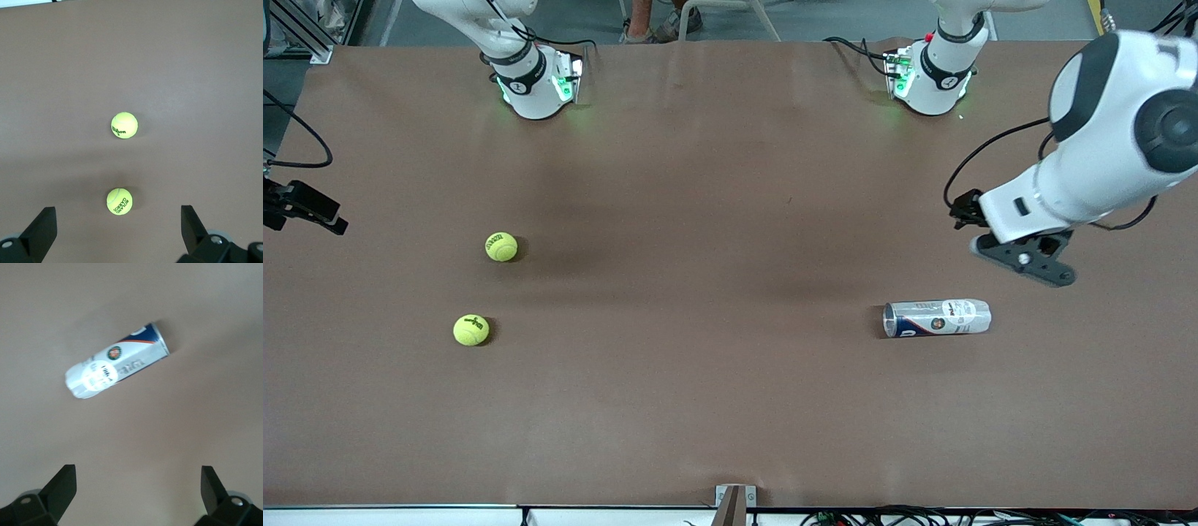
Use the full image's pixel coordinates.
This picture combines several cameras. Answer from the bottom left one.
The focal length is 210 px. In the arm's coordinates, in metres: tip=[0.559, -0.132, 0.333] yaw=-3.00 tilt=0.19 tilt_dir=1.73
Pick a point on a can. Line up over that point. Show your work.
Can: pixel (116, 368)
Where the gripper would land: (146, 383)
Gap right in the picture ≈ -0.055 m
Gap up in the picture ≈ 0.046 m
Picture right, in the arm's axes = (cos(yaw), sin(yaw)) = (cos(-3.00), sin(-3.00)) = (-0.990, -0.141)
Picture up, in the arm's axes = (-sin(yaw), cos(yaw)) = (0.141, -0.990)
Move = gap right × picture right + gap up × picture up = -0.055 × (-0.990, -0.141) + 0.046 × (0.141, -0.990) = (0.061, -0.038) m
Goal = tip + move = (0.559, -0.132) + (0.061, -0.038) = (0.620, -0.170) m
Distance to move = √(0.061² + (-0.038)²) = 0.072 m
Already lined up (within 0.02 m)? 0.072 ≥ 0.02, so no
